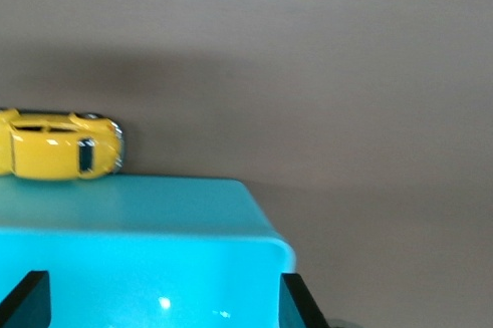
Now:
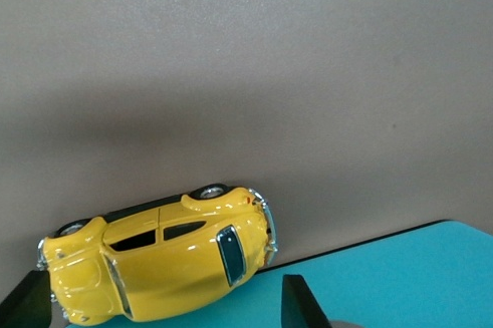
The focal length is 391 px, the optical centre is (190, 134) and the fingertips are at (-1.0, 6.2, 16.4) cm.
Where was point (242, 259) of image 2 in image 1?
[92, 160]
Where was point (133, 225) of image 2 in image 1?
[33, 119]
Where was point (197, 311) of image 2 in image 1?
[55, 182]
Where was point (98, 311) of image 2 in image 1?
out of view
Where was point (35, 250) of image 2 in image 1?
out of view
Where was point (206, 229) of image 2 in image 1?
[74, 135]
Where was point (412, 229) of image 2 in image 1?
[211, 178]
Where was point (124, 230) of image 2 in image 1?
[26, 120]
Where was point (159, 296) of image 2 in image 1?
[33, 164]
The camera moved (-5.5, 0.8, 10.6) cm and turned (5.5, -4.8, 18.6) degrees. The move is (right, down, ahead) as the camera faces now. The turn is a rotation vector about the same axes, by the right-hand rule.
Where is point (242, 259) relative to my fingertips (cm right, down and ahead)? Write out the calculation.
Match in image 1: (92, 160)
Lens distortion: small
Corrected for the turn = (92, 160) rotated by (-5.5, 4.8, -18.6) degrees = (144, 221)
Shift in x = 144 − 242 = -98 px
Pixels from centre = 144 − 190 = -46 px
Depth = (focal length × move right − pixels from centre × move ahead) ÷ shift = (391 × (-5.5) − (-46) × 10.6) ÷ (-98) = (-2150.5 − (-487.6)) ÷ (-98) = -1662.9 ÷ (-98) = 17.0 cm
Right of the camera = (x − centre x) × depth ÷ focal length = (242 − 190) × 17.0 ÷ 391 = 2.3 cm
Down from the camera = (y − centre y) × depth ÷ focal length = (259 − 134) × 17.0 ÷ 391 = 5.4 cm
From the fingertips = (right, down, depth) − fingertips = (2.3, 5.4, 17.0) − (-1.0, 6.2, 16.4) = (3.3, -0.8, 0.6) cm
Is that point where the fingertips would close? maybe
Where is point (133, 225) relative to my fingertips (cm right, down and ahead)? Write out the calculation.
Match in image 1: (33, 119)
Lens distortion: small
Corrected for the turn = (33, 119) rotated by (-5.5, 4.8, -18.6) degrees = (78, 200)
Shift in x = 78 − 133 = -55 px
Pixels from centre = 78 − 190 = -112 px
Depth = (focal length × move right − pixels from centre × move ahead) ÷ shift = (391 × (-5.5) − (-112) × 10.6) ÷ (-55) = (-2150.5 − (-1187.2)) ÷ (-55) = -963.3 ÷ (-55) = 17.5 cm
Right of the camera = (x − centre x) × depth ÷ focal length = (133 − 190) × 17.5 ÷ 391 = -2.6 cm
Down from the camera = (y − centre y) × depth ÷ focal length = (225 − 134) × 17.5 ÷ 391 = 4.1 cm
From the fingertips = (right, down, depth) − fingertips = (-2.6, 4.1, 17.5) − (-1.0, 6.2, 16.4) = (-1.6, -2.1, 1.1) cm
Is that point where the fingertips would close? no
